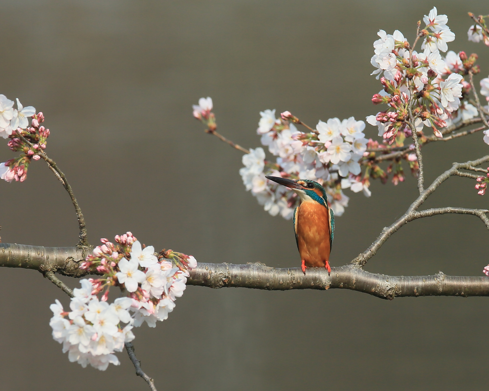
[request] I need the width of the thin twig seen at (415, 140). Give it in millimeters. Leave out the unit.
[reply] 6
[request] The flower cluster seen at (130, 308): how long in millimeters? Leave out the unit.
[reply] 139
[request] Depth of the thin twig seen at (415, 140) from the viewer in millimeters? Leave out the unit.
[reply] 687
